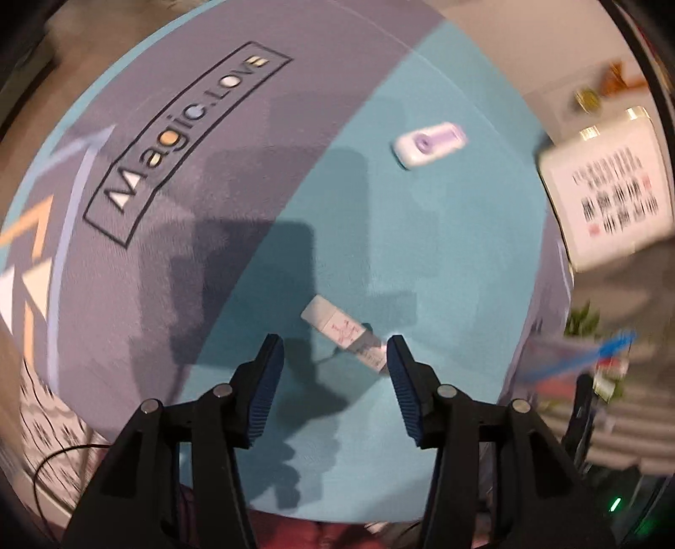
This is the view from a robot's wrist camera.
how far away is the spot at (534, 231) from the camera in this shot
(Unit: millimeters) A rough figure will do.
237 mm

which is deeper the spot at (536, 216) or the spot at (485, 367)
the spot at (536, 216)

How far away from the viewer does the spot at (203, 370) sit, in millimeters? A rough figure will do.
117 mm

